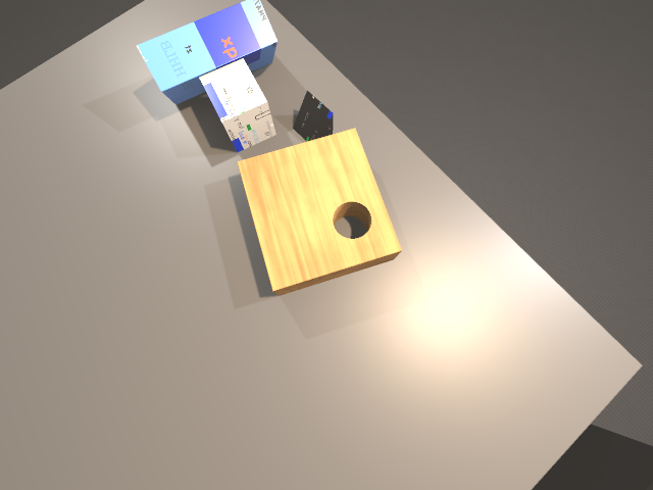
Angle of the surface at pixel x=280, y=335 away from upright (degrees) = 90
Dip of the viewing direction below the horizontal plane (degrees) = 76
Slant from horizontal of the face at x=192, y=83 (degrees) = 62
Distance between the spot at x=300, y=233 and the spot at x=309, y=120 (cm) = 14.9
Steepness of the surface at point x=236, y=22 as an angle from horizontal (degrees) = 30
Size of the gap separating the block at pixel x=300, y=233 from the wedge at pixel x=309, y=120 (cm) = 1.2
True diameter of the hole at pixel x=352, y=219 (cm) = 4.0
